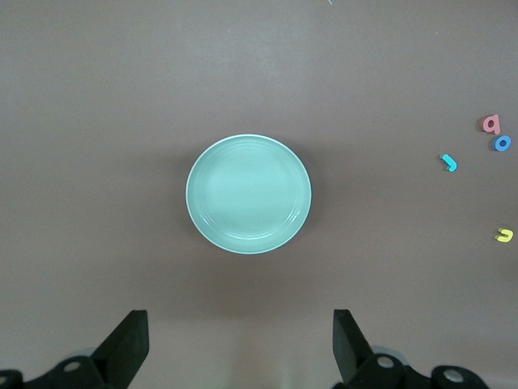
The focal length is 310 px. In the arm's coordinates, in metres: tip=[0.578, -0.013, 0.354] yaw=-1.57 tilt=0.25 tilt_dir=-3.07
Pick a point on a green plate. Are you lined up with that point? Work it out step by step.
Green plate: pixel (248, 193)
Where the gripper would land: (250, 164)
Error right in the picture ~ -0.004 m
Error up in the picture ~ -0.048 m
Picture right, in the arm's axes = (cos(yaw), sin(yaw)) = (cos(-1.57), sin(-1.57)) = (0.001, -1.000)
Picture up, in the arm's axes = (-sin(yaw), cos(yaw)) = (1.000, 0.001)
Move = error right * picture right + error up * picture up = -0.004 * (0.001, -1.000) + (-0.048) * (1.000, 0.001) = (-0.048, 0.004) m
Goal = tip + move = (0.578, -0.013) + (-0.048, 0.004) = (0.530, -0.009) m
Length of the move = sqrt((-0.048)**2 + 0.004**2) = 0.048 m
Lined up (within 0.02 m)? 0.048 >= 0.02, so no
